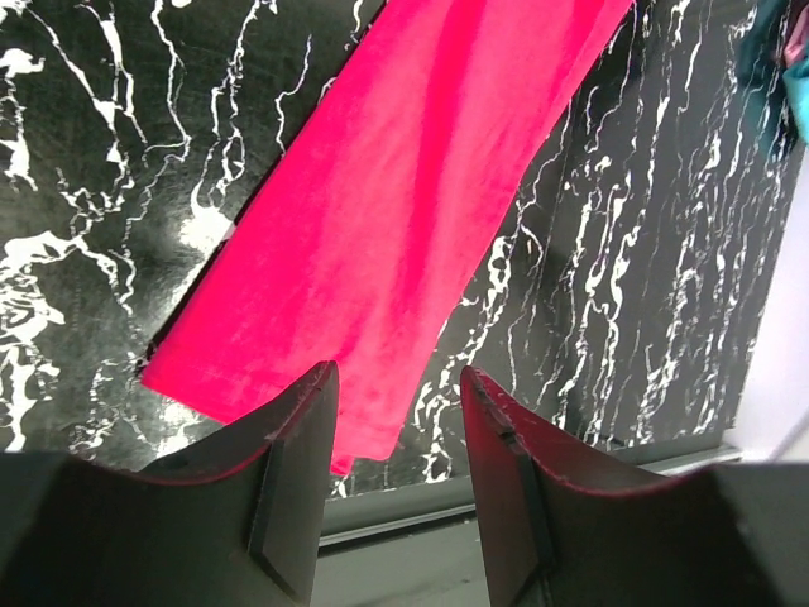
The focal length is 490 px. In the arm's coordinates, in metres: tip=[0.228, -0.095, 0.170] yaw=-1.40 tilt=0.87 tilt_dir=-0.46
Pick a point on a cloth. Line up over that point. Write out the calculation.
Cloth: at (349, 259)
Where the gripper would land: (244, 295)
Gap right in the image ≈ 0.065 m
Gap up in the image ≈ 0.016 m
Image right, in the arm's axes = (cos(yaw), sin(yaw)) = (cos(-1.40), sin(-1.40)) = (0.170, -0.985)
Image up, in the arm's axes = (-sin(yaw), cos(yaw)) = (0.985, 0.170)
Move = gap right × image right + gap up × image up = 0.065 × (0.170, -0.985) + 0.016 × (0.985, 0.170) = (0.027, -0.061) m
Target = tip + move = (0.228, -0.095) + (0.027, -0.061) = (0.255, -0.156) m
Length of the move = √(0.027² + (-0.061)²) = 0.067 m
Lined up already (within 0.02 m)? 0.067 ≥ 0.02, so no
